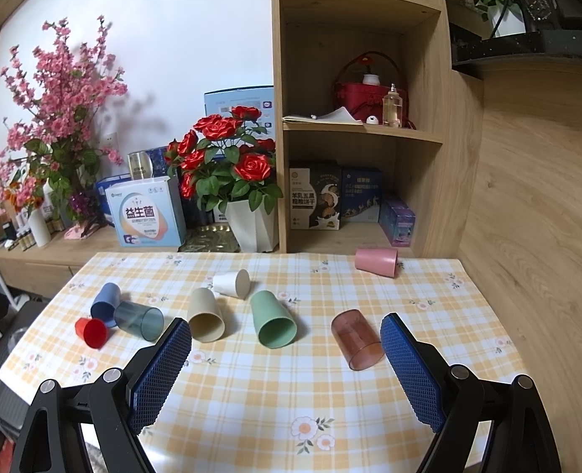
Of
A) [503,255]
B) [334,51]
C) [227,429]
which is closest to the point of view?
[227,429]

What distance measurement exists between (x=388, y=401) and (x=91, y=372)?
54.2 cm

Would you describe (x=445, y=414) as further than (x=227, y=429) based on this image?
No

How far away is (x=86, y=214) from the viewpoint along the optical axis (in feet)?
3.132

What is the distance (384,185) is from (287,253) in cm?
50.2

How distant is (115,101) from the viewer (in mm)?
849

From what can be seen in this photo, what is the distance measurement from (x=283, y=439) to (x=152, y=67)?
1243 mm

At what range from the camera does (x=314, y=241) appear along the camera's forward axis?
84.6 centimetres

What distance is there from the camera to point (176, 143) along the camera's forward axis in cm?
68.5

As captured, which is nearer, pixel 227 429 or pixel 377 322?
pixel 227 429

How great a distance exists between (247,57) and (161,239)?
28.88 inches

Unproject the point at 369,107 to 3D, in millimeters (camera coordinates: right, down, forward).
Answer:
(239, -394, 692)

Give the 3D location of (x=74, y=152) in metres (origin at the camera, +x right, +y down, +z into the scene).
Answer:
(-0.956, -0.395, 0.814)

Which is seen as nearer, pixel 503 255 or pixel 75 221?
pixel 503 255

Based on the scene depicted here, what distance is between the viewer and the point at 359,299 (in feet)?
1.814

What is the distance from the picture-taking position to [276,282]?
0.613 meters

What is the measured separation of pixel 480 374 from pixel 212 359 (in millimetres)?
505

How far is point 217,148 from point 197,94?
510mm

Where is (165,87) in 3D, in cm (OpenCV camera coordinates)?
(-49.8, -61.3, 83.6)

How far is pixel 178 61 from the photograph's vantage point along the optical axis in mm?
786

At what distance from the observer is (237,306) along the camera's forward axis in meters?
0.539

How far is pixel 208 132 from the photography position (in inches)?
20.68

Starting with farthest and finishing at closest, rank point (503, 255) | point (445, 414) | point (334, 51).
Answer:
point (334, 51) > point (503, 255) > point (445, 414)
